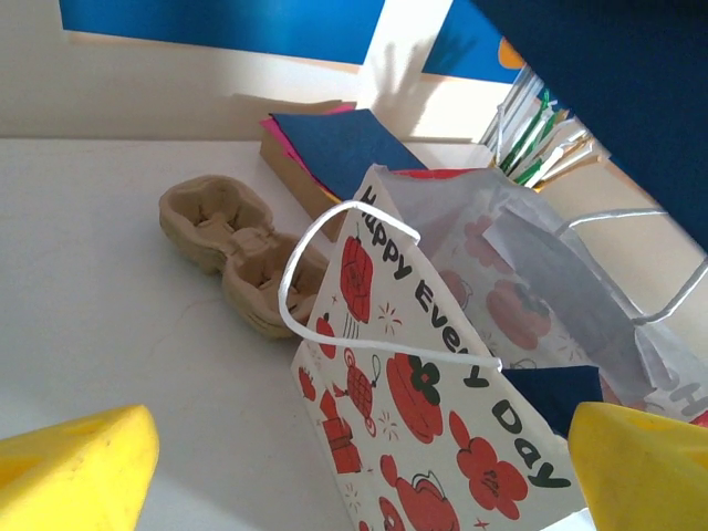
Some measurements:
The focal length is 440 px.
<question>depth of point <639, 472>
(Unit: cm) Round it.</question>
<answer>7 centimetres</answer>
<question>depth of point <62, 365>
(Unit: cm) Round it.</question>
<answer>38 centimetres</answer>
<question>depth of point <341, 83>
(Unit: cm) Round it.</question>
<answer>72 centimetres</answer>
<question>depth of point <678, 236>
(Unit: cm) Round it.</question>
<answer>72 centimetres</answer>
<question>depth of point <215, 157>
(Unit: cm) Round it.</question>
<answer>64 centimetres</answer>
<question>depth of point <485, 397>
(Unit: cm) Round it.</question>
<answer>20 centimetres</answer>
